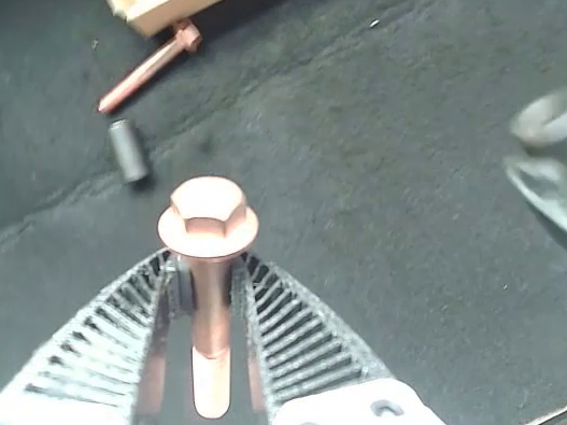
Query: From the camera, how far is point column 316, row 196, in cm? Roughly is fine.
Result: Point column 316, row 196 sits about 30 centimeters away.
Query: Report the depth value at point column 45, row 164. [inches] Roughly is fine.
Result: Around 12 inches.
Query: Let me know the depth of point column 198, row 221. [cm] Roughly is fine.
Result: Somewhere near 11 centimeters.
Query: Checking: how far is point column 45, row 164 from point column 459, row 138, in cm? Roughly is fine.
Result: Best guess: 26 centimeters.
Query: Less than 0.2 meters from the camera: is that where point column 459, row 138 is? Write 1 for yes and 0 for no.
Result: 0
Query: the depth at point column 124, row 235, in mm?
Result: I'd say 306 millimeters.
